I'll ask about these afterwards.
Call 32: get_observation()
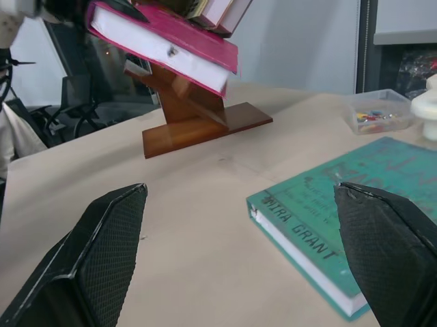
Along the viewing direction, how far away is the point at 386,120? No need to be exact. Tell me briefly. Roughly 47 centimetres from the viewpoint.
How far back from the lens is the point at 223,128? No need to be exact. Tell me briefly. Its depth is about 60 centimetres.
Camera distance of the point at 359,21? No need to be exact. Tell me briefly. Close to 75 centimetres.
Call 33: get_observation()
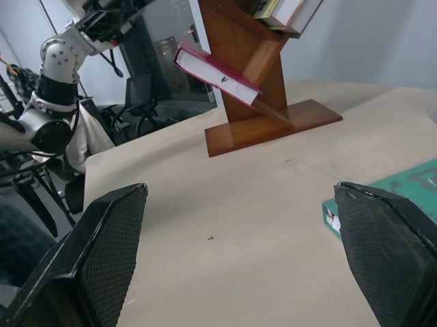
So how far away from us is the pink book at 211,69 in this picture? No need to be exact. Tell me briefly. Its depth is about 46 centimetres.
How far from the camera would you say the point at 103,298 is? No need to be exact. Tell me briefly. 6 centimetres, roughly.
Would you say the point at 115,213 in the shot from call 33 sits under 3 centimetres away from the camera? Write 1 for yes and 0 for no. 0
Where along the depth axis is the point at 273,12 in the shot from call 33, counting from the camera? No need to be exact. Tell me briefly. Roughly 42 centimetres.
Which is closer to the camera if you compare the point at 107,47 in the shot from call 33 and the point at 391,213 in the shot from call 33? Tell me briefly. That would be the point at 391,213 in the shot from call 33.
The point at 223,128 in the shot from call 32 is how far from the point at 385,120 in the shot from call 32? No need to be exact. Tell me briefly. 31 centimetres
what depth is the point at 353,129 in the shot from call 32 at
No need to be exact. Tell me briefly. About 49 centimetres from the camera.
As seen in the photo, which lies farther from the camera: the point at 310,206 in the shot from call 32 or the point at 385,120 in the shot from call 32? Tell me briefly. That's the point at 385,120 in the shot from call 32.
